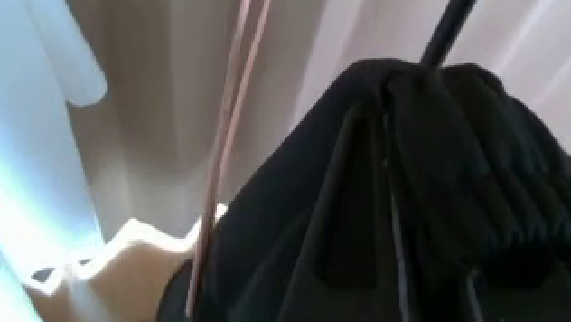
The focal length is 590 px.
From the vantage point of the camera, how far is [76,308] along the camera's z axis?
4.159 ft

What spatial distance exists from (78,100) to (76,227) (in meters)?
0.272

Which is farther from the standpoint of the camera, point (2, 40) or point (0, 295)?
point (0, 295)

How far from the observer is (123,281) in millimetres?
1313

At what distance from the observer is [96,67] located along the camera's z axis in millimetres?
675

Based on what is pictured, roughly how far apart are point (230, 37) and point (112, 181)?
42.3 centimetres

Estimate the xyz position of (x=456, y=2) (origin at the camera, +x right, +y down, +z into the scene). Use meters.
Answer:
(0.129, -0.120, 0.433)

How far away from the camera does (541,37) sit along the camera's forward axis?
1.022 metres

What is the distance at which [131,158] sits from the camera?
107.5 cm

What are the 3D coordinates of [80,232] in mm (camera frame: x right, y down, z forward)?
(-296, 103, 920)

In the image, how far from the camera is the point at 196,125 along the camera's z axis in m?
0.967

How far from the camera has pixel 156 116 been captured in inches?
36.03

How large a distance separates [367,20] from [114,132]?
44.9 cm

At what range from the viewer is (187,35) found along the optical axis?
0.761 meters

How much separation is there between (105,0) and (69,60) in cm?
14.4

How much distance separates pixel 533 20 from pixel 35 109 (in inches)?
30.65

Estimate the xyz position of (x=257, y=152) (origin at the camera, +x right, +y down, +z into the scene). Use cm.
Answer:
(-4.8, -1.8, 111.3)

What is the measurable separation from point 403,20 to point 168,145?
1.379ft

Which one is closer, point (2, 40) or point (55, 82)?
point (2, 40)

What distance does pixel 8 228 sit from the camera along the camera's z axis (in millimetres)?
790
